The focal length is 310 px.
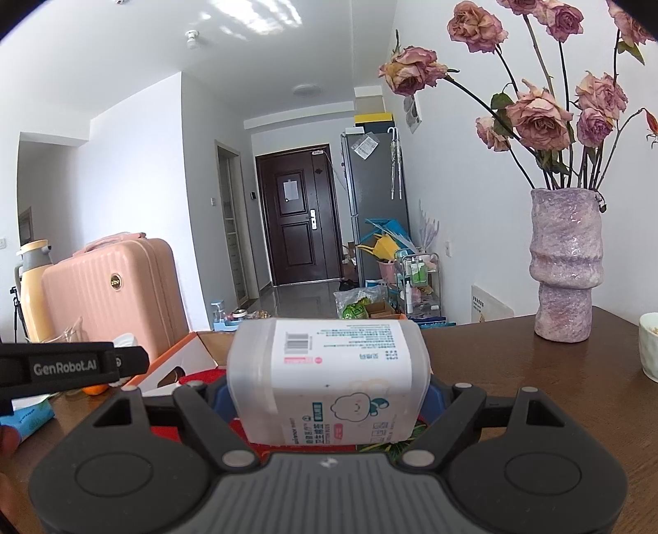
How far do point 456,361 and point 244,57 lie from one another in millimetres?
3164

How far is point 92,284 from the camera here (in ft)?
1.354

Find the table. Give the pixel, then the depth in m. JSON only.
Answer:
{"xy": [535, 370], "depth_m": 0.336}

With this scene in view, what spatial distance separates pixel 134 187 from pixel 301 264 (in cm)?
281.0

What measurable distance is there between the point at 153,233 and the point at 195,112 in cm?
131.6

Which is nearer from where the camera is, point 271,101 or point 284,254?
point 271,101

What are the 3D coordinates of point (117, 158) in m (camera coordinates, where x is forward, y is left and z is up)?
(2.348, 2.176, 1.425)

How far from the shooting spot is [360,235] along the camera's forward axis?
289.2cm

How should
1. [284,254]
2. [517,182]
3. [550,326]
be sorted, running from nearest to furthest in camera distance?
1. [550,326]
2. [517,182]
3. [284,254]

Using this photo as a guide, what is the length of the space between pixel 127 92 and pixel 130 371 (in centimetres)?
351.1

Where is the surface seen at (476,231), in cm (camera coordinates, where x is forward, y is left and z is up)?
(124.5, -66.1, 29.3)

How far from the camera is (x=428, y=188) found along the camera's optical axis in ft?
6.362

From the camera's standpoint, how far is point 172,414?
0.079m

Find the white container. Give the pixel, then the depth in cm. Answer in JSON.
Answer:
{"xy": [329, 380], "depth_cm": 10.4}

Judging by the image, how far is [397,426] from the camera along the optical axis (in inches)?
4.52

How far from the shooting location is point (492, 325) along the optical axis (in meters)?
0.503

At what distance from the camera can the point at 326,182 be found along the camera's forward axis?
4.396m

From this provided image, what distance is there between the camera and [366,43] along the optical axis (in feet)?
6.794

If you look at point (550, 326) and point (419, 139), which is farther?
point (419, 139)
